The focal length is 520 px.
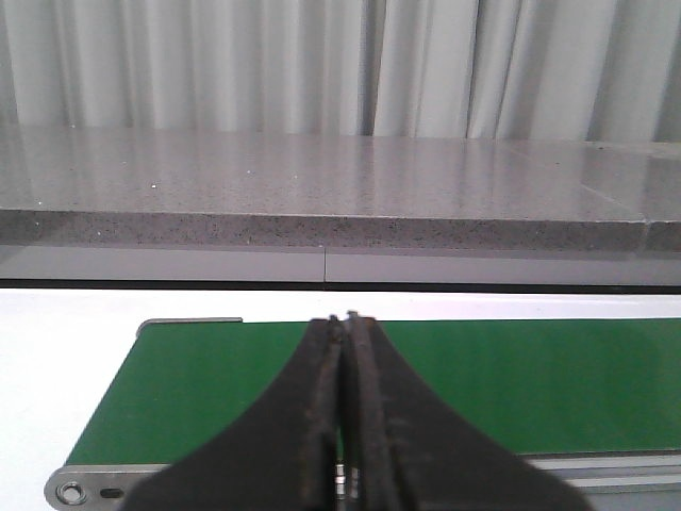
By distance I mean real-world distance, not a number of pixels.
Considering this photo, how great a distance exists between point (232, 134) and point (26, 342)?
0.711 m

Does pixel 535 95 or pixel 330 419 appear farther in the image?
pixel 535 95

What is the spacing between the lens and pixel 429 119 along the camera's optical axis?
1214mm

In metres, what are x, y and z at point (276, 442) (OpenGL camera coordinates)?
(-0.009, -0.028, -0.070)

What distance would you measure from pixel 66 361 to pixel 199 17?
87.4 cm

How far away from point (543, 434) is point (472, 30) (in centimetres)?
103.5

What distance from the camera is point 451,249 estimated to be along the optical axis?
2.015 ft

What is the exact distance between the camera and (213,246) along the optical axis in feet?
1.990

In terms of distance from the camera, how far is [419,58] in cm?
118.6

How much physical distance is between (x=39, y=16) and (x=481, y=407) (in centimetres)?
115.9

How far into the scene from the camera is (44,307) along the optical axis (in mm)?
570

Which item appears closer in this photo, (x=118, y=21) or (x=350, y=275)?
(x=350, y=275)

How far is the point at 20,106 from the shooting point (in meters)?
1.095

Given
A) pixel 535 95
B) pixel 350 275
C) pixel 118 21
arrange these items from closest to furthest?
pixel 350 275 < pixel 118 21 < pixel 535 95

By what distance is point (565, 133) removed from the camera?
125.8 cm

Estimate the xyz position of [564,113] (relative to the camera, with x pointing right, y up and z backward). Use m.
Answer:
(0.530, 0.281, -1.248)

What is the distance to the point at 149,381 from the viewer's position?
13.40 inches

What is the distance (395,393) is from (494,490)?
26 millimetres

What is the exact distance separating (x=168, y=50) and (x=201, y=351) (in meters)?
0.923

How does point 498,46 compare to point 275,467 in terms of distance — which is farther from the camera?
point 498,46

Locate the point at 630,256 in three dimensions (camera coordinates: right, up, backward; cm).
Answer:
(34.4, -2.9, -62.6)

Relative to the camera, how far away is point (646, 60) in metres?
1.230

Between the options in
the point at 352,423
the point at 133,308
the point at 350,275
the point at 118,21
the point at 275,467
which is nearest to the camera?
the point at 275,467
